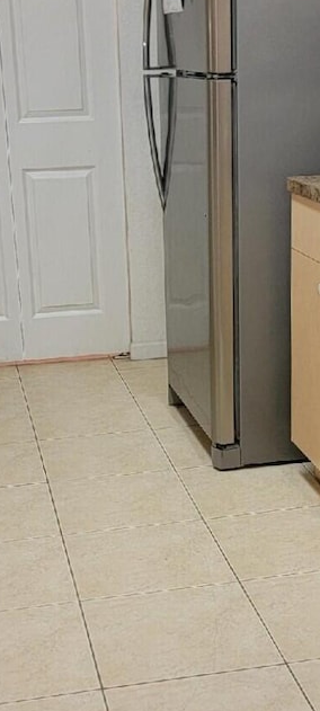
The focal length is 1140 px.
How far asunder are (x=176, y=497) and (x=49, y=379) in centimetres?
136

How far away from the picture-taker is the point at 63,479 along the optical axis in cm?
336

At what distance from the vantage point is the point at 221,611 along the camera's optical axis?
8.29ft

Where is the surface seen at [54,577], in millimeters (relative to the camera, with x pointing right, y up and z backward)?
(-253, -534, -2739)

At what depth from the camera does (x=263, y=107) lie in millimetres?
3093

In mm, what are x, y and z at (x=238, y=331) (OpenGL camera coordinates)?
(225, 67, -3260)

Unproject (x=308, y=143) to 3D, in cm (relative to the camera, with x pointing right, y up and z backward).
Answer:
(41, 58, -315)

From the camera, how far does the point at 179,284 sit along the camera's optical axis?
3687 millimetres

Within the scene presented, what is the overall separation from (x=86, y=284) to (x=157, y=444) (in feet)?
3.90

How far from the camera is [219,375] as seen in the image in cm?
329

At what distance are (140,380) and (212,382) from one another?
109 cm

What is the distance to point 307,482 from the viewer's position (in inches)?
128

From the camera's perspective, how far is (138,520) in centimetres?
305

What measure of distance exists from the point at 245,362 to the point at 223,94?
754 mm

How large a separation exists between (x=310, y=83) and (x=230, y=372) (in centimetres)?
83

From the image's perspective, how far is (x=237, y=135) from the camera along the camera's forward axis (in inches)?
122

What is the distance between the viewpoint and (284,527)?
295 centimetres

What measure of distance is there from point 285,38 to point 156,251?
1.66 m
